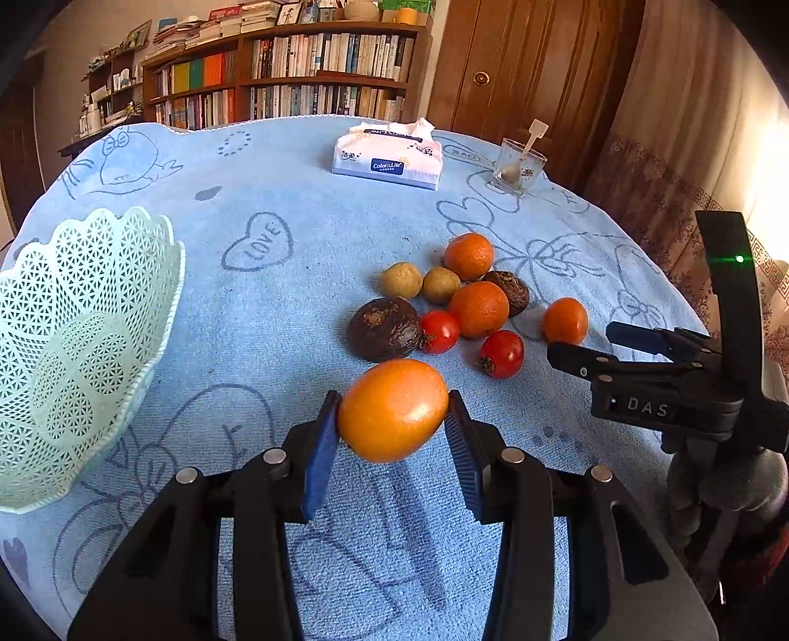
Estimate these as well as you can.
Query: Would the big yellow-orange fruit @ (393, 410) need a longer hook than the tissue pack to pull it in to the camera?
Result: no
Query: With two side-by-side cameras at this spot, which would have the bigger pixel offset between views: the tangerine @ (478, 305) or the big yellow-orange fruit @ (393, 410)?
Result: the big yellow-orange fruit
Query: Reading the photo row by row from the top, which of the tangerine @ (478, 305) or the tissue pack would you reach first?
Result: the tissue pack
